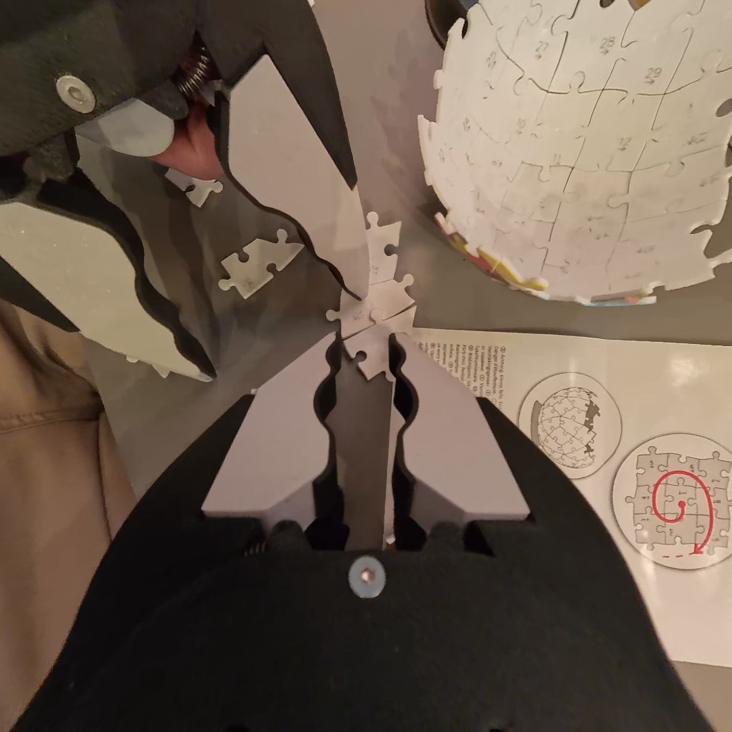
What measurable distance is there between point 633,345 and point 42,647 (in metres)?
0.335

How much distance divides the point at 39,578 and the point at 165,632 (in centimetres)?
20.1

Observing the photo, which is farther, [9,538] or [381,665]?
[9,538]

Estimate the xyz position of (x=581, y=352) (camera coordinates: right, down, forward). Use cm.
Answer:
(10.7, -0.7, 15.3)

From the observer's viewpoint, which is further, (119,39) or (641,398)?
(641,398)

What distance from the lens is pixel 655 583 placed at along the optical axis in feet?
0.480

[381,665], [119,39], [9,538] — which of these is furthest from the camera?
[9,538]

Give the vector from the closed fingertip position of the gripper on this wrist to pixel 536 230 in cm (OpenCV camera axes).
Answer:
(8.5, -5.3, 0.1)

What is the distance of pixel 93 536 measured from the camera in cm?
17.7

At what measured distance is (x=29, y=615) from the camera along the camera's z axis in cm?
15.7

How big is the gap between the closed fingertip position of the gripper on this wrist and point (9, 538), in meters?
0.214

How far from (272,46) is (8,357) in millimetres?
231

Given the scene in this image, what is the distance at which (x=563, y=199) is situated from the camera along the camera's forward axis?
0.153 m

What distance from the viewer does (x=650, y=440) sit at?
0.150m

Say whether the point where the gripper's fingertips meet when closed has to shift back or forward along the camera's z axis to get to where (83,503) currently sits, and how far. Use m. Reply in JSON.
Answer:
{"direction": "forward", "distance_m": 0.029}

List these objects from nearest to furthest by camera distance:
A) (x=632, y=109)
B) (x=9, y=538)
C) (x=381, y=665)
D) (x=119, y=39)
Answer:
(x=381, y=665) → (x=119, y=39) → (x=632, y=109) → (x=9, y=538)

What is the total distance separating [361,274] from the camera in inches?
5.31

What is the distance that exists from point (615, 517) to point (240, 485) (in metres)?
0.175

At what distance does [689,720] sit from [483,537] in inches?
1.19

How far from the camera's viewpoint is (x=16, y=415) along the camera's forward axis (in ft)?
0.588

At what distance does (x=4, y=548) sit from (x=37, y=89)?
0.214 m

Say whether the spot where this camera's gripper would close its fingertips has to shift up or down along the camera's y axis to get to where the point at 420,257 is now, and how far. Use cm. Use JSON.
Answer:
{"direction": "up", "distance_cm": 4.2}

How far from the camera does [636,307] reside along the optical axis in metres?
0.154

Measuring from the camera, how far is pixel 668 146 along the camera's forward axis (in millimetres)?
131

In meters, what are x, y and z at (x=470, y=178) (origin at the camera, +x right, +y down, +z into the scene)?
(0.051, -0.091, 0.149)

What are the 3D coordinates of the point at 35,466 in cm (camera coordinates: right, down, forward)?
(-18.9, 5.7, 17.6)

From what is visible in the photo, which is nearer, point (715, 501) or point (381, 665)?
point (381, 665)
